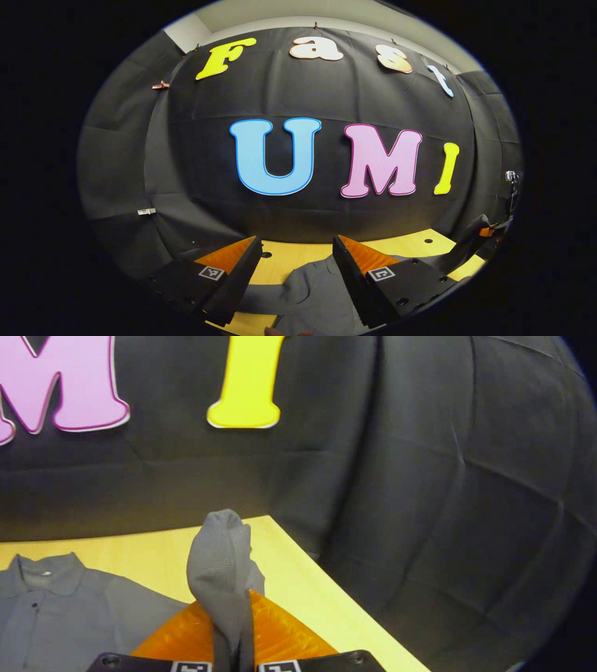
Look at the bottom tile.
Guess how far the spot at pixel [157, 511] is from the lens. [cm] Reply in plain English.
The camera sees the spot at pixel [157, 511] at a depth of 48.8cm.
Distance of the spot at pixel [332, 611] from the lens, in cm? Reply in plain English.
Relative to the camera, the spot at pixel [332, 611] sits at a depth of 41.3cm.
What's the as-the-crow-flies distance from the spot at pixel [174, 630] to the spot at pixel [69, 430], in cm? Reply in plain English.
The distance of the spot at pixel [174, 630] from the spot at pixel [69, 430] is about 41.9cm.
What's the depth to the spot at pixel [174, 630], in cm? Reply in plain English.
Seen from the camera, the spot at pixel [174, 630] lies at a depth of 8.9cm.
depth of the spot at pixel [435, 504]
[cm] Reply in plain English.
The spot at pixel [435, 504] sits 58.9cm from the camera.
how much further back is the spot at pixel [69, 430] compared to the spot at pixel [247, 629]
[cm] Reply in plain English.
Taking the spot at pixel [247, 629] as the reference, the spot at pixel [69, 430] is farther away by 17.2cm.
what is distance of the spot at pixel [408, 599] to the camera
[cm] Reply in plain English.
Measured from the camera, the spot at pixel [408, 599] is 68.2cm away.
